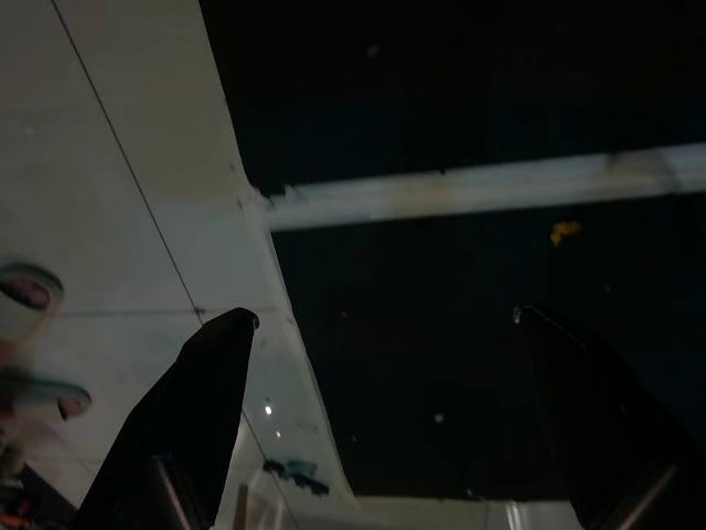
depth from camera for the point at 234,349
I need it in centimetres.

9 cm

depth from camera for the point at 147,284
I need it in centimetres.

81 cm

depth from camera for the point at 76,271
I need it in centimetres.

82 cm

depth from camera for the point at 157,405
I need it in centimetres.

7 cm

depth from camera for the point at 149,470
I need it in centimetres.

6 cm

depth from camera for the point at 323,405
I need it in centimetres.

90 cm

